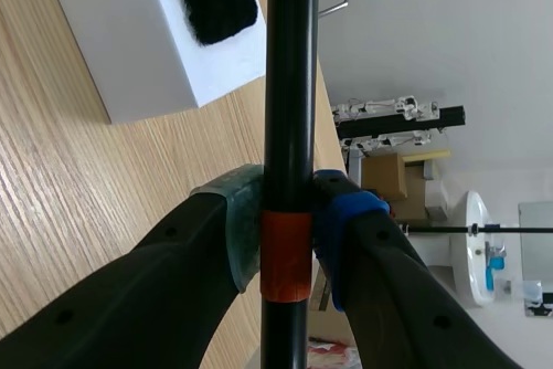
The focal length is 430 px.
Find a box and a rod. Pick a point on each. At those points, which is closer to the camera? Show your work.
Box: pixel (125, 31), depth: about 26.1 cm
Rod: pixel (290, 53), depth: about 9.8 cm
Compare the depths: 9.8 < 26.1
Closer: rod
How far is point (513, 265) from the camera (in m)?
2.425
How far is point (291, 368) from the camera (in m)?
0.104
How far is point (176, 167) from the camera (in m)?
0.352
